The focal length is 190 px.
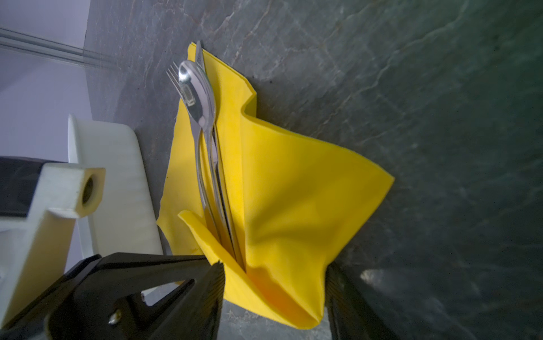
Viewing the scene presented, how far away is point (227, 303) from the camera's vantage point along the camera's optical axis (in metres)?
0.162

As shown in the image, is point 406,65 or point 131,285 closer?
point 406,65

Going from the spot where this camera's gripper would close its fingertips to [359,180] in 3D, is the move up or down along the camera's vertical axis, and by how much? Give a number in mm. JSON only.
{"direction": "up", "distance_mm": 44}

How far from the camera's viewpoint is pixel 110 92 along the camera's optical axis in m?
0.363

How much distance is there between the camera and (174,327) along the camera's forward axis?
61 millimetres

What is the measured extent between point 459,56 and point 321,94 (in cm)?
4.9

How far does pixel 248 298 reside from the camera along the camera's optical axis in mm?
119

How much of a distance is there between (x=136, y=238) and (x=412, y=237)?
11.08 inches

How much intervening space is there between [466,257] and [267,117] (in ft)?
0.336

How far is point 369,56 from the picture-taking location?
79 mm

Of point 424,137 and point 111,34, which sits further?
point 111,34

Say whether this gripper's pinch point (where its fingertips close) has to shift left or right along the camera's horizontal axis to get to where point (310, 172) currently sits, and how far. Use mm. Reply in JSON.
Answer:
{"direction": "right", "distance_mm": 18}

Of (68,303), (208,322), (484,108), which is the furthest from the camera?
(68,303)

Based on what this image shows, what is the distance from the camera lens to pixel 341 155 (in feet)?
0.279

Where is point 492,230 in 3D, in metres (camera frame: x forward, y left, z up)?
(0.061, -0.069, -0.020)

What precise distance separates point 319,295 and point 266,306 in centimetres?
3.3

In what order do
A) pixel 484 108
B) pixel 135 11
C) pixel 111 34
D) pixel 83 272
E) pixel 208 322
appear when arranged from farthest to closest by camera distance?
pixel 111 34 > pixel 135 11 > pixel 83 272 > pixel 208 322 > pixel 484 108

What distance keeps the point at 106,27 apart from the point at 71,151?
260 millimetres

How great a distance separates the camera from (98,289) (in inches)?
4.60

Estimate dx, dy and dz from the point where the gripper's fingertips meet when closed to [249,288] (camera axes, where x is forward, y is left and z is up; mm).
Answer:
(19, 14, -19)

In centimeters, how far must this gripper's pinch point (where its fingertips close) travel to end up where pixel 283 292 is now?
2.3

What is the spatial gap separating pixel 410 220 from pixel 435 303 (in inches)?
1.17

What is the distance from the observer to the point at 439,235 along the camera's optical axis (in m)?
0.069

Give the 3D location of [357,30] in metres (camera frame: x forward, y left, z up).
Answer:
(0.081, -0.035, 0.053)

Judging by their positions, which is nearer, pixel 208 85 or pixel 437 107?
pixel 437 107

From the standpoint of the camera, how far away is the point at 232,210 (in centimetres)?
14.2

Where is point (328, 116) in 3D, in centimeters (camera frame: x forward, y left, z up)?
(9.2, -2.6, 2.1)
